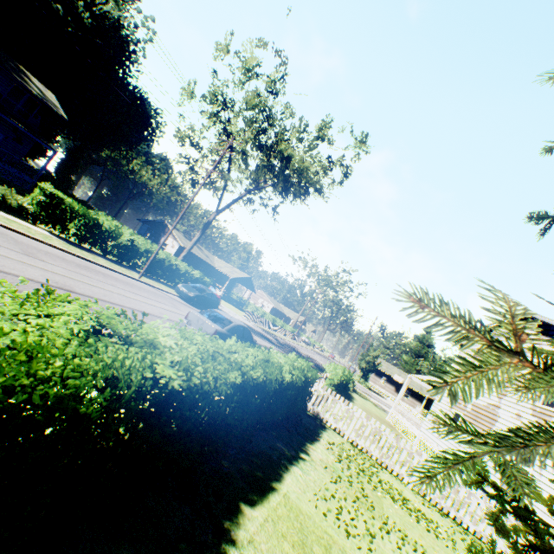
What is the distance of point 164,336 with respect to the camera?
3.69 meters

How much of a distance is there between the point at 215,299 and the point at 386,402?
112ft

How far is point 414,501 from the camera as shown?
8.71 m

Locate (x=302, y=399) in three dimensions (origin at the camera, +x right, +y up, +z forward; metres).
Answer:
(0.91, -4.35, 9.84)

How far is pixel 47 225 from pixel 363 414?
63.0 ft

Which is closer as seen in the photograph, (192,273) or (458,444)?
(458,444)

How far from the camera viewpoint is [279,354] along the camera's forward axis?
24.6 ft

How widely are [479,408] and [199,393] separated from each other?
1817 cm

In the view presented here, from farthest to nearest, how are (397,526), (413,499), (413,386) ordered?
(413,386) → (413,499) → (397,526)

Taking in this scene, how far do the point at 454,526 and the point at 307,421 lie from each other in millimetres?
5314

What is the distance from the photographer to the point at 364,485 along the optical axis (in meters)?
7.69

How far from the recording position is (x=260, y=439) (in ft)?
21.9

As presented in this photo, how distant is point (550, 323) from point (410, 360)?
202 ft

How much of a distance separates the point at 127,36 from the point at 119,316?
63.3m

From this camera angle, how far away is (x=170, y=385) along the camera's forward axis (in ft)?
9.94

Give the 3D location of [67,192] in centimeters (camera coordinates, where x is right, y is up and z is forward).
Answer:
(-3237, 1302, 4272)

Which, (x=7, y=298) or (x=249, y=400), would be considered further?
(x=249, y=400)

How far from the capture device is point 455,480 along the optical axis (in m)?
1.90

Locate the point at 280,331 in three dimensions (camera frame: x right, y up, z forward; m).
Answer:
(0.76, -10.79, 54.38)

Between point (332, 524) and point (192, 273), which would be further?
point (192, 273)

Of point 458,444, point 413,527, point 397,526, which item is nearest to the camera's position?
point 397,526

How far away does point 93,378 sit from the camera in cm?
206

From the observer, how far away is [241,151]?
28.5m
